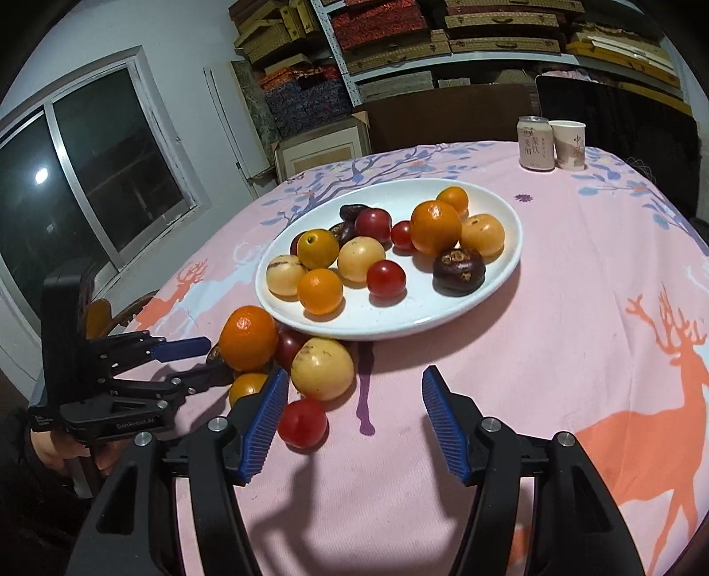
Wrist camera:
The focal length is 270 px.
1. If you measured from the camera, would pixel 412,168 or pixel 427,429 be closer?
Pixel 427,429.
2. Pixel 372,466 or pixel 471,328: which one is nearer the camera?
Pixel 372,466.
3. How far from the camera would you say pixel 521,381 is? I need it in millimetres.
Roughly 136 mm.
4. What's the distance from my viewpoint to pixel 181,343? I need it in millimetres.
Roughly 207 mm.
